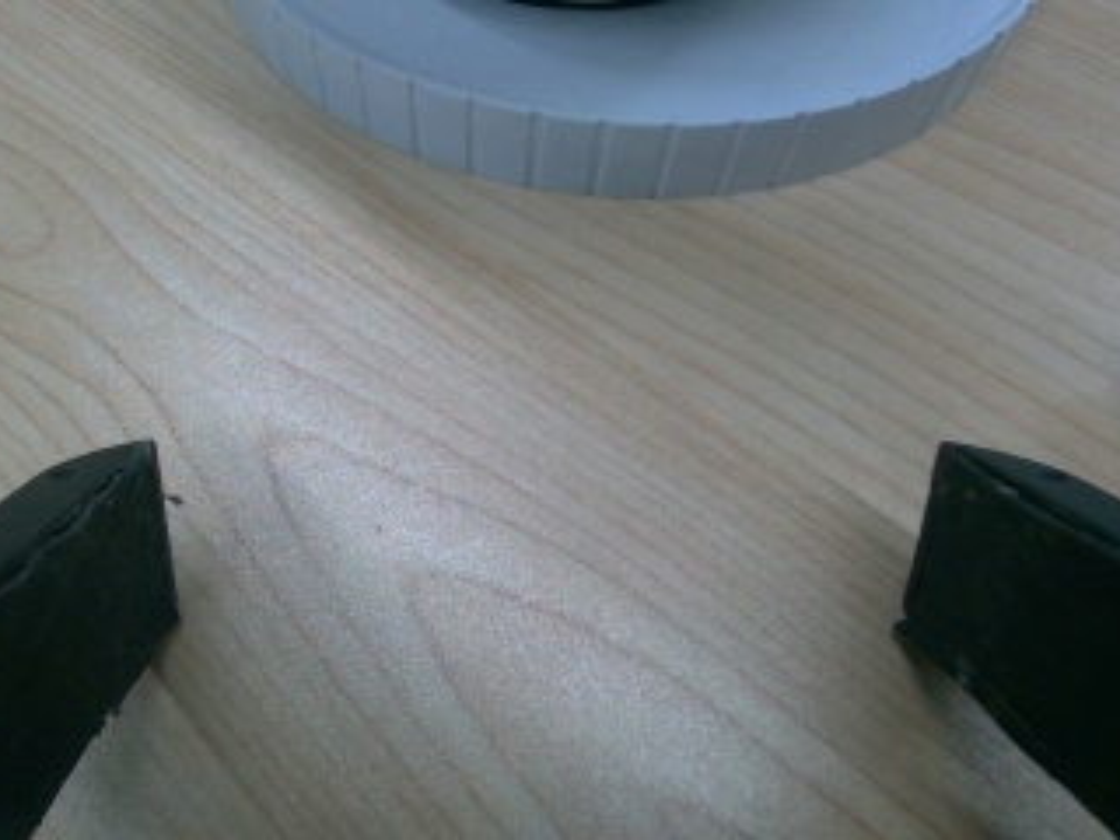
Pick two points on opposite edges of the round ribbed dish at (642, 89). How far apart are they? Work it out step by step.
Real size ≈ 11.1 cm
Edges: (313, 99), (960, 99)
Apparent size = 960 − 313 = 647 px
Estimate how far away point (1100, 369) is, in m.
0.110
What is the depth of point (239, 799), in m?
0.086
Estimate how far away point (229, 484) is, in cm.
10.3
